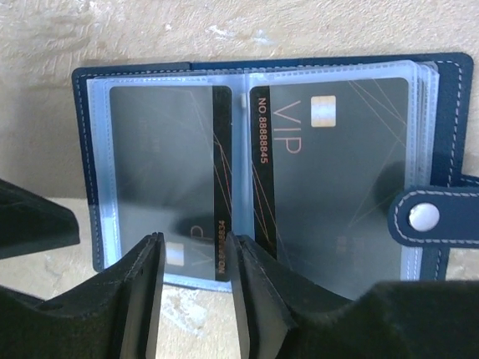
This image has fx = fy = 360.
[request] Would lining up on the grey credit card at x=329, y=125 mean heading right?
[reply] Yes.
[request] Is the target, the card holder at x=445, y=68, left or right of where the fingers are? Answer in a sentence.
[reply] For the card holder at x=445, y=68, it's right.
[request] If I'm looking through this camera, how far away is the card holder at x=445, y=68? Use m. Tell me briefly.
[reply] 0.125 m from the camera.
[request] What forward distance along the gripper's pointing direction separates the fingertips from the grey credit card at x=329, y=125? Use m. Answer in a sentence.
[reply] That'd be 0.019 m.
